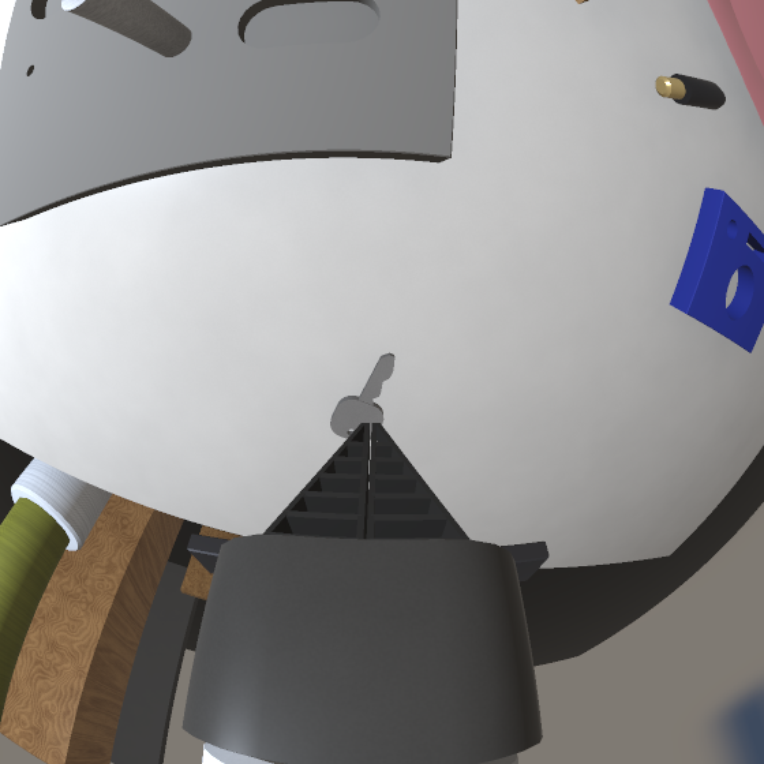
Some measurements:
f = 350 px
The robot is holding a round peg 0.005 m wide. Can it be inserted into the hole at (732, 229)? yes
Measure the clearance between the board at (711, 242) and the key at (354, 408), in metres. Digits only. 0.153
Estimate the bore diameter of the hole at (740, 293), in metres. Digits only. 0.035
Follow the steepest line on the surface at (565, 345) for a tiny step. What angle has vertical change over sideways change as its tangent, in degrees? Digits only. 0
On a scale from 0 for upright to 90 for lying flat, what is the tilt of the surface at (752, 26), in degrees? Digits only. 90
